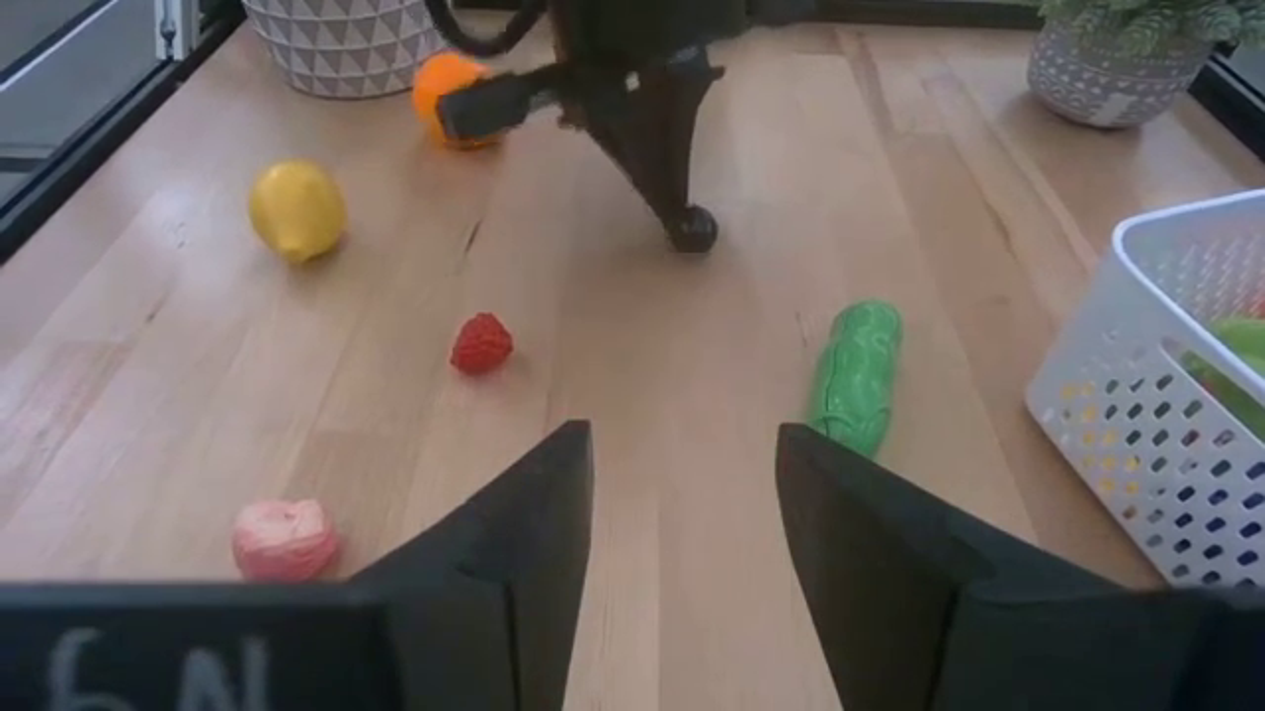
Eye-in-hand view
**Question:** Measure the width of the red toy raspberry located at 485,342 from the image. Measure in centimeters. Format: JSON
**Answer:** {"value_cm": 2.6}

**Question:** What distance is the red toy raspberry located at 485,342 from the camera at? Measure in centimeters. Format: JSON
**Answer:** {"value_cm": 27.3}

